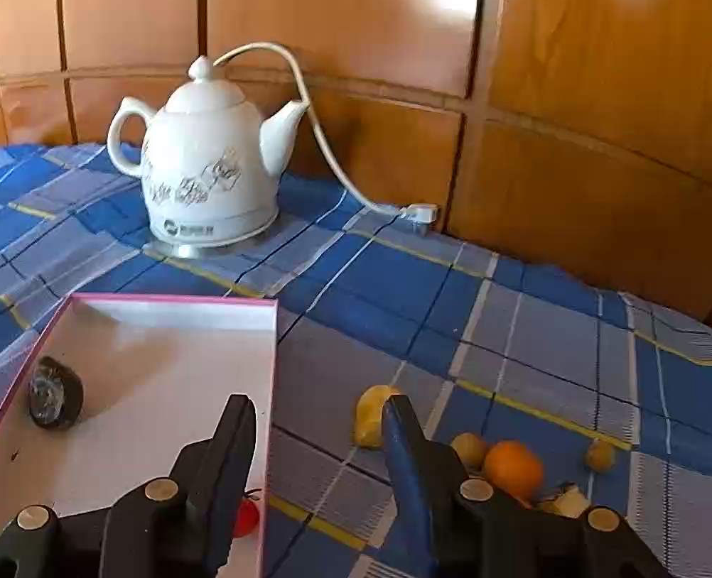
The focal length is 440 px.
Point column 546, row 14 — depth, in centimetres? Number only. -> 36
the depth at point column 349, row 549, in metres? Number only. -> 0.22
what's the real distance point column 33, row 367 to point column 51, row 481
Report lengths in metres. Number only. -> 0.09
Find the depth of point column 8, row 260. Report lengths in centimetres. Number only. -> 38
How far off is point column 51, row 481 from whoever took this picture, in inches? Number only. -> 8
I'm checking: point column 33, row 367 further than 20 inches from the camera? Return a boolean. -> false
